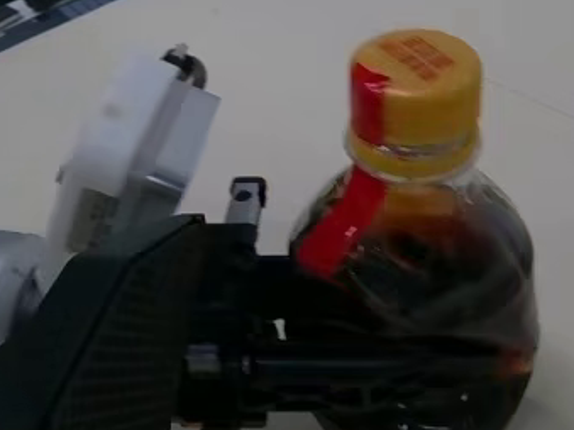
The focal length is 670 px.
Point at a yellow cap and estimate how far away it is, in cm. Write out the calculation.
Pixel: (413, 127)
Opposite edges: (413, 177), (417, 30)
Span in pixels = √((417 − 413)² + (177 − 30)²) = 147 px
Actual span ≈ 3.3 cm
Depth = focal length × actual span ÷ span in pixels = 670 × 3.3 ÷ 147 = 15.0 cm
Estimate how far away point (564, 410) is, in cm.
24.3
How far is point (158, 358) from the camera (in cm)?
8.0
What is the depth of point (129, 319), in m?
0.073
